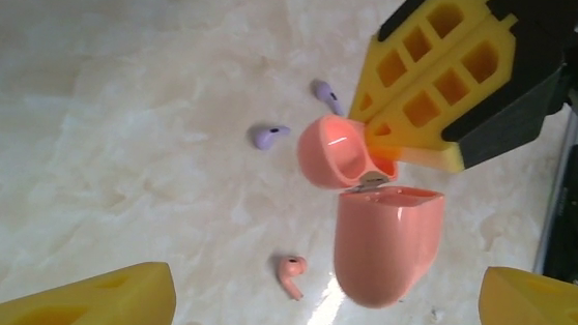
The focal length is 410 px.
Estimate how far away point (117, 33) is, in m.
0.287
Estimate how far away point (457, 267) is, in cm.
38.7
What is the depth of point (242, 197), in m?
0.302
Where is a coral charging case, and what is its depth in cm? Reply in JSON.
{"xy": [387, 226], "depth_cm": 10.6}
